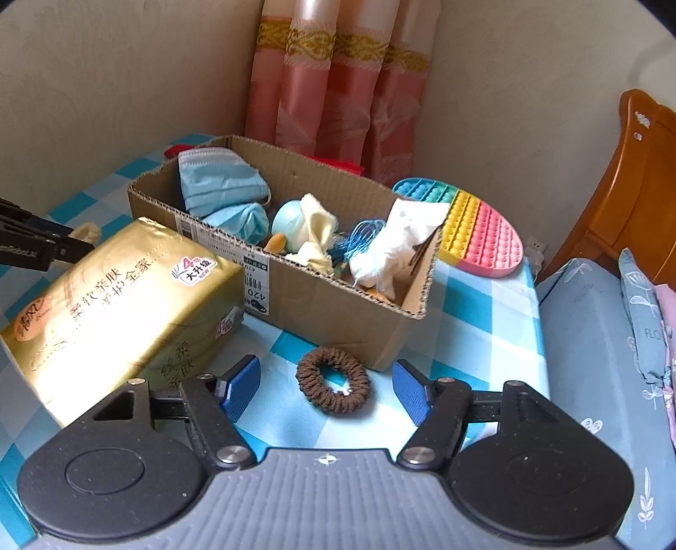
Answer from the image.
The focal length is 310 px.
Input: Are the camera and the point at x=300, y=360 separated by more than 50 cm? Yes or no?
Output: no
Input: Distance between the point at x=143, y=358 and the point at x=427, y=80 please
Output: about 104.3 cm
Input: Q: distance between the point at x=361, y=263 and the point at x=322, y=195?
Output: about 9.3 cm
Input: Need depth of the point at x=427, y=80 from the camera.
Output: about 79.5 cm
